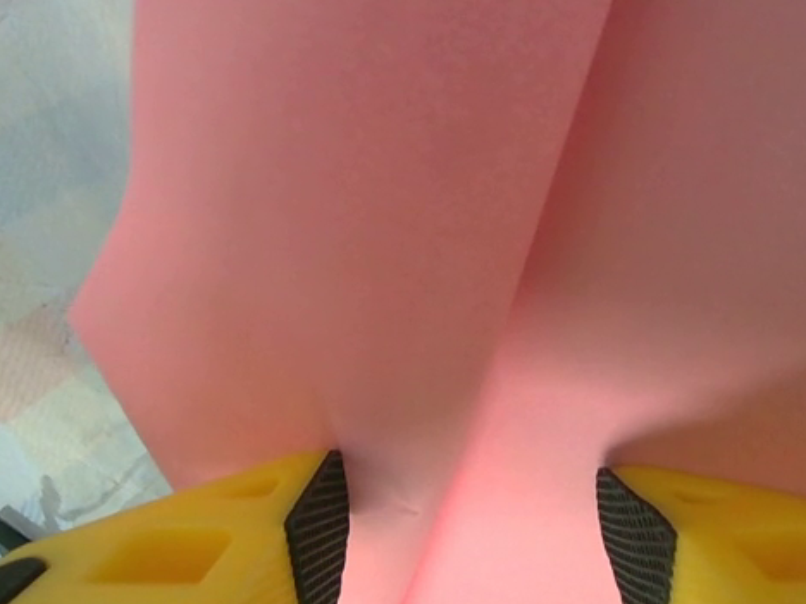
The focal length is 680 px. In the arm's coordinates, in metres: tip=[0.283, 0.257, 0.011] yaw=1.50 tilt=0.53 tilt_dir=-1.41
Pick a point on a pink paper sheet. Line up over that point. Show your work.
Pink paper sheet: at (774, 288)
Where the gripper would land: (483, 484)
Error right in the image ≈ 0.028 m
Error up in the image ≈ 0.041 m
Image right, in the arm's axes = (cos(yaw), sin(yaw)) = (cos(1.50), sin(1.50)) = (0.071, 0.997)
Image up, in the arm's axes = (-sin(yaw), cos(yaw)) = (-0.997, 0.071)
Move = error right × image right + error up × image up = 0.028 × (0.071, 0.997) + 0.041 × (-0.997, 0.071) = (-0.039, 0.031) m
New position = tip + move = (0.283, 0.257) + (-0.039, 0.031) = (0.244, 0.288) m
Length of the move = √((-0.039)² + 0.031²) = 0.050 m
Lined up before moving (within 0.02 m)? 0.050 ≥ 0.02, so no
